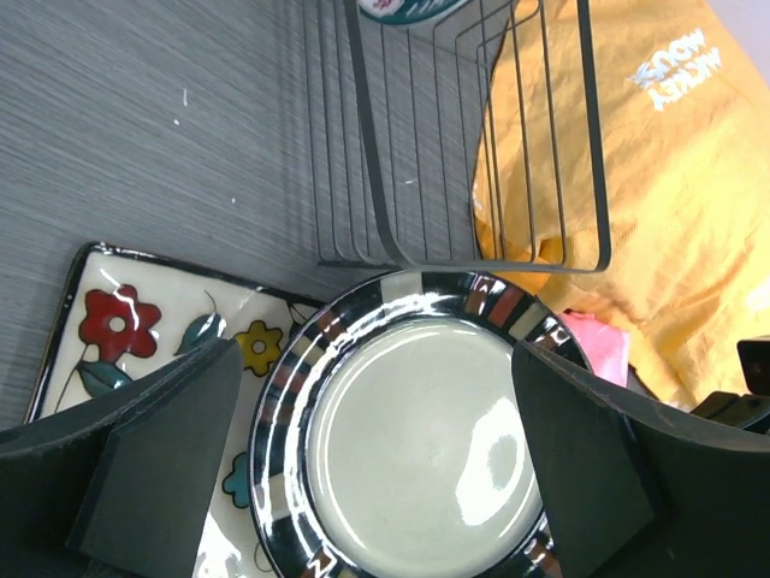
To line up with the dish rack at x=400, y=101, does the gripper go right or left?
right

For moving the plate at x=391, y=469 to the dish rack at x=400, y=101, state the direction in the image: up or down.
up

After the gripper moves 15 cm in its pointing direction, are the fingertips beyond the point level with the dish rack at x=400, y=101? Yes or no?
No

